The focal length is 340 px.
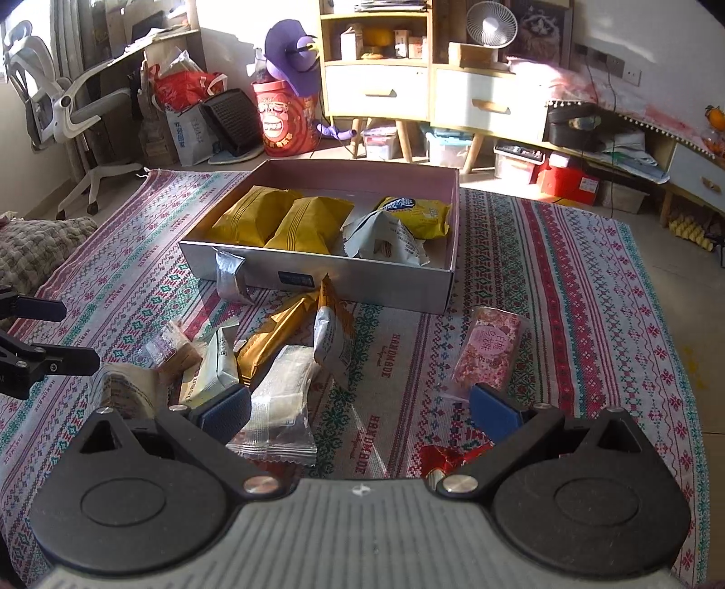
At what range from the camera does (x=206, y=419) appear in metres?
0.090

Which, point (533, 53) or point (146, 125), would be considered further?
point (146, 125)

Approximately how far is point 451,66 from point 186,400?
3.705ft

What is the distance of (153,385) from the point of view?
19.9 centimetres

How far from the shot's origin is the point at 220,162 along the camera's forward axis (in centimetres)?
131.8

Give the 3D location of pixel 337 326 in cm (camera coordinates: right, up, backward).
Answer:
(-1.5, -1.2, -21.6)

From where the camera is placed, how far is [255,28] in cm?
109.4

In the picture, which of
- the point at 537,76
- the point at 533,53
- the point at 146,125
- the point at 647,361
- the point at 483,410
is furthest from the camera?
the point at 146,125

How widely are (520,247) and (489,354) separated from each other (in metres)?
0.177

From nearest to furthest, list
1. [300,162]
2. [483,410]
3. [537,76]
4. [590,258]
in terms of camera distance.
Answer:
[483,410], [590,258], [300,162], [537,76]

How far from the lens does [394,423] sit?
0.205 meters

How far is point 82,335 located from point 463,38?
4.226 ft

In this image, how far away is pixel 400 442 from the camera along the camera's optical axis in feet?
0.642

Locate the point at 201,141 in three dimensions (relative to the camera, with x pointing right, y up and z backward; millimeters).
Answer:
(-739, 780, -1314)

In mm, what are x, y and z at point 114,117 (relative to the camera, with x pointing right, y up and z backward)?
(-1318, 1023, -1228)

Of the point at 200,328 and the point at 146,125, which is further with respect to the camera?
the point at 146,125

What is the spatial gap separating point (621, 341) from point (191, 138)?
5.479 ft

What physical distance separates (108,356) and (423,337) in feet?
0.935

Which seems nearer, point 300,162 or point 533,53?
point 300,162

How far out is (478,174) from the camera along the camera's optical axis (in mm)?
1134

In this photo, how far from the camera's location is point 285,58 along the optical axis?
97.6 centimetres

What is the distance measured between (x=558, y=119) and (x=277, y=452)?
1.188 m

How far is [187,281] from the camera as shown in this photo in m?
0.318
